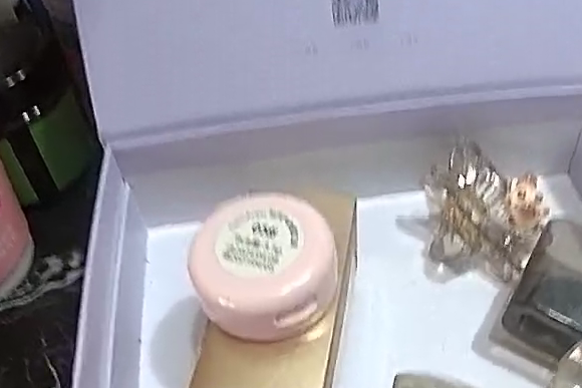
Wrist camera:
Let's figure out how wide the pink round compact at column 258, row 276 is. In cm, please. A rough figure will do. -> 5 centimeters
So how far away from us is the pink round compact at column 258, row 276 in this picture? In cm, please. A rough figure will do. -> 19 centimeters
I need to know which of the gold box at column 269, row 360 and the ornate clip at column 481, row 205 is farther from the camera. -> The ornate clip
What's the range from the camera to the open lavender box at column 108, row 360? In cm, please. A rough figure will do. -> 21 centimeters
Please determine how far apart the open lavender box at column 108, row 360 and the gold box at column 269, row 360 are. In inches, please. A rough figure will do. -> 2 inches
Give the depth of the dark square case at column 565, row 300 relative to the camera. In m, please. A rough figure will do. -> 0.21 meters
